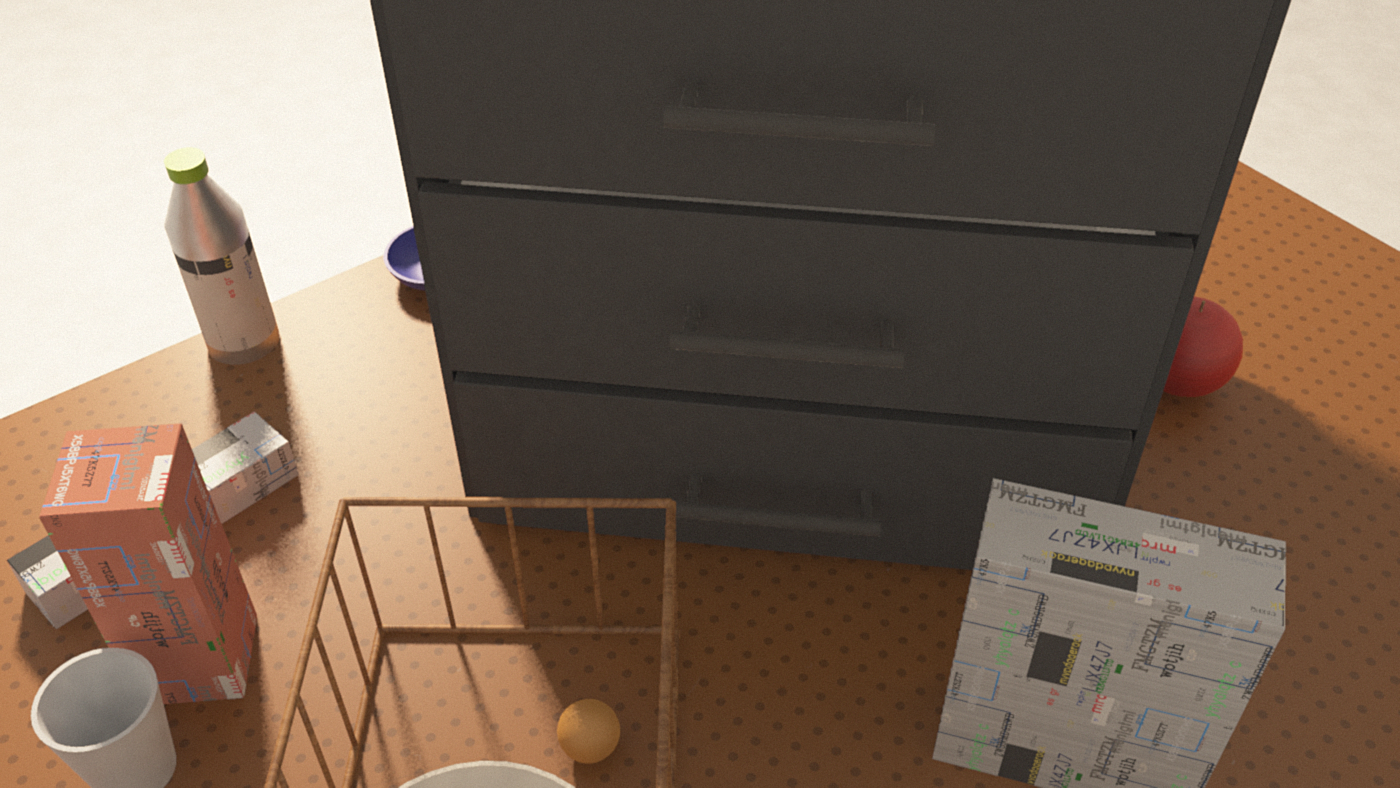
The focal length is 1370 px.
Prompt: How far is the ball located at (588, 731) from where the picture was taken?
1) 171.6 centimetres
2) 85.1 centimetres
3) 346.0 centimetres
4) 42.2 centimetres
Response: 2

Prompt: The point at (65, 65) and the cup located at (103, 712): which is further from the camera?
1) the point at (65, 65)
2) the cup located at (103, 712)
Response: 1

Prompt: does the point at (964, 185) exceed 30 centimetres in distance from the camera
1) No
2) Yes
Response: 2

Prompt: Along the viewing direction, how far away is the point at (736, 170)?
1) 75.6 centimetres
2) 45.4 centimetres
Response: 1

